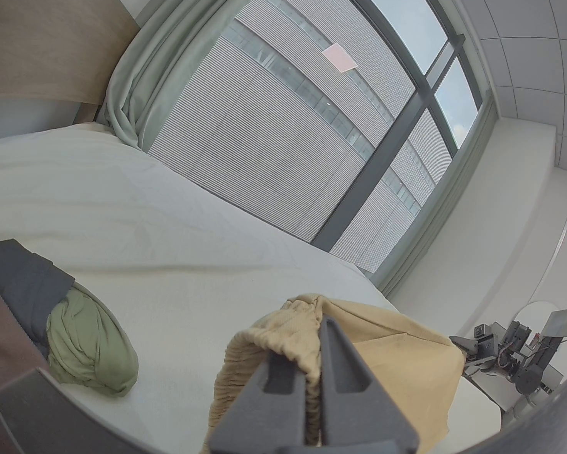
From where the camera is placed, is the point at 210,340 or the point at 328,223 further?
the point at 328,223

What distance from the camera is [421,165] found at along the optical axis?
4.857ft

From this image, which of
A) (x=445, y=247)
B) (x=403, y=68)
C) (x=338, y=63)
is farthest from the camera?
(x=445, y=247)

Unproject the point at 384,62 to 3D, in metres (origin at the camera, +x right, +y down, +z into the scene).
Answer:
(0.702, -1.182, 1.044)

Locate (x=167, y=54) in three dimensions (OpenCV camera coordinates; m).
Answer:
(-0.525, -0.716, 0.614)

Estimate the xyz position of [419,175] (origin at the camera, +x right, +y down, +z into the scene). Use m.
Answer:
(1.228, -0.459, 1.520)

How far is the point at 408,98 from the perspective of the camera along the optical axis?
124.3cm

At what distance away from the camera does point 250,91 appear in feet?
3.061

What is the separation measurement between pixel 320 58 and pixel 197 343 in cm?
139.0

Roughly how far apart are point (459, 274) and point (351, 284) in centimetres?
130.4

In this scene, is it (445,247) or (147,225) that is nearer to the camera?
(147,225)

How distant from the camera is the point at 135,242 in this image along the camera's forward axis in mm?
377

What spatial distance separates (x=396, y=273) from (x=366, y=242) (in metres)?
0.504

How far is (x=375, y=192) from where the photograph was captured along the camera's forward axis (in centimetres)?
143.2

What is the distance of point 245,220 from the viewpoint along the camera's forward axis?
3.250ft

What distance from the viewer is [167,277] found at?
1.211 feet

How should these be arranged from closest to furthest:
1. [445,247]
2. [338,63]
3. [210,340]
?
[210,340] < [338,63] < [445,247]

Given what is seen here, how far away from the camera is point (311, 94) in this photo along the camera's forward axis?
40.62 inches

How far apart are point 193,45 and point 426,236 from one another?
87.89 inches

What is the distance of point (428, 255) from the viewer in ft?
5.677

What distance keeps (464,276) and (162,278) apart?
2.190 metres

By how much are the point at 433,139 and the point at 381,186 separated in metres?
0.763

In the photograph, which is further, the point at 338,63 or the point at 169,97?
the point at 338,63
